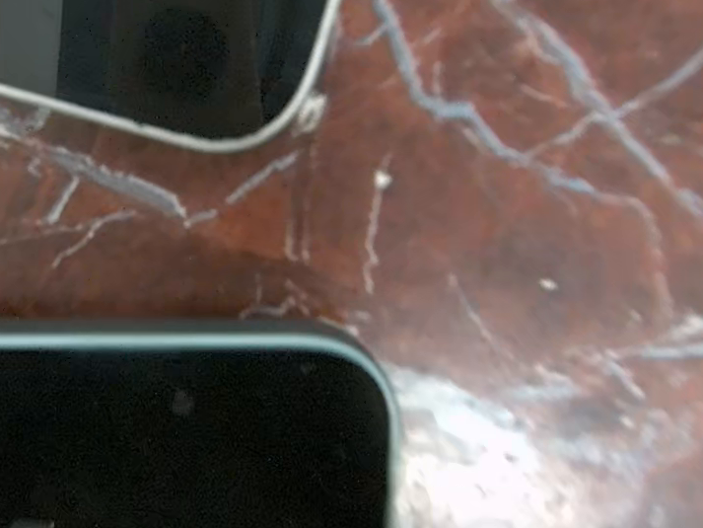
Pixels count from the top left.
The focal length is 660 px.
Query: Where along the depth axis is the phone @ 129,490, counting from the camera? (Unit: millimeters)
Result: 88 millimeters.
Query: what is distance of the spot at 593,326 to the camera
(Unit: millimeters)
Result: 109 millimeters.
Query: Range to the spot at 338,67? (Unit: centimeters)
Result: 9 centimeters.
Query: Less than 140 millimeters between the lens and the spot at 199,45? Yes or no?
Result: Yes.
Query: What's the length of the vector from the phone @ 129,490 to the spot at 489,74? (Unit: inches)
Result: 3 inches.
